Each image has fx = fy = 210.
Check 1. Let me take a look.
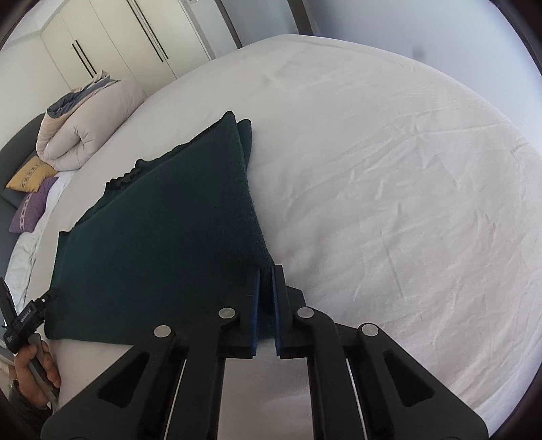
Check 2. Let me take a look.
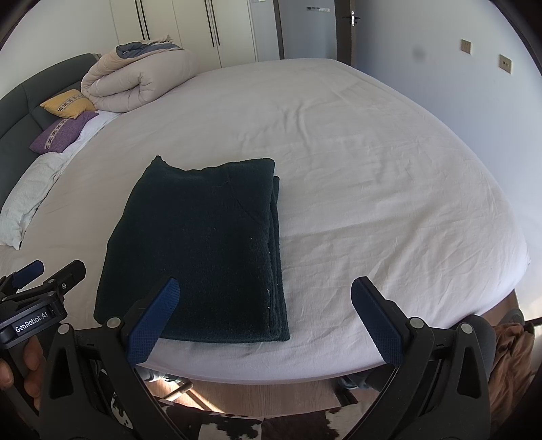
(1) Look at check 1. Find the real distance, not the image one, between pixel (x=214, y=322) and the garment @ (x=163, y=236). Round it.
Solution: 0.11 m.
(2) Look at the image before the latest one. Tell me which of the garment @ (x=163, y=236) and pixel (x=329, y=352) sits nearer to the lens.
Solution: Pixel (x=329, y=352).
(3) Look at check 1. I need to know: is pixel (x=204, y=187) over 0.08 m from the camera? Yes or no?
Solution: Yes.
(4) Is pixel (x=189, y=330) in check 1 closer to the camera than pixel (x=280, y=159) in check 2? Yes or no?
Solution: Yes.
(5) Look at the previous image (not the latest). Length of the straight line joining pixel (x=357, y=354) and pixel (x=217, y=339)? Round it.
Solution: 0.05 m.
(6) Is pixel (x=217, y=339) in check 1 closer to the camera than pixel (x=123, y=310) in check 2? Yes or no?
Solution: Yes.
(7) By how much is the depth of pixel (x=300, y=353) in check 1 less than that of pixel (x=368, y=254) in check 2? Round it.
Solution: 0.16 m.
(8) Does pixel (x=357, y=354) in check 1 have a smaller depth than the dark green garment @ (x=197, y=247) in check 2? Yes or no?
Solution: Yes.
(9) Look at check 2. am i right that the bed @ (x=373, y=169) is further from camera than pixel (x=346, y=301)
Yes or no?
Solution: Yes.
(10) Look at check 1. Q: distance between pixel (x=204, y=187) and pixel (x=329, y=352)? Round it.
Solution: 0.15 m.
